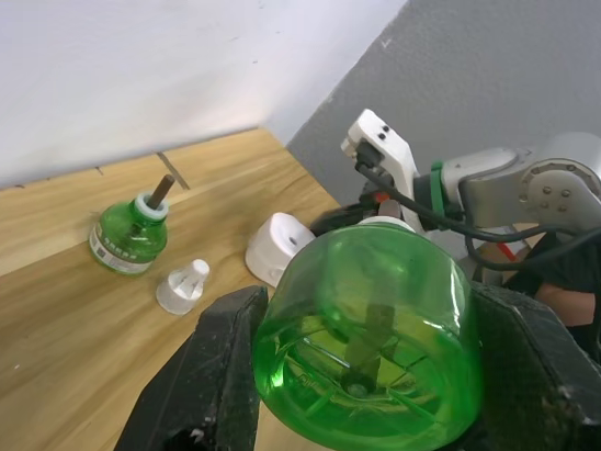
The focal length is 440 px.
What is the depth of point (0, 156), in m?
0.257
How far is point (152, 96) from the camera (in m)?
0.328
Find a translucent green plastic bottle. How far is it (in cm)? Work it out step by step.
Location: (365, 335)
Endpoints: (253, 340), (477, 340)
Size in pixels = 477 - 253 = 224 px
True size ≈ 4.3 cm
Distance from the camera = focal length * true size / size in pixels = 440 * 4.3 / 224 = 8.4 cm
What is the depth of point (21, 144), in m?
0.262
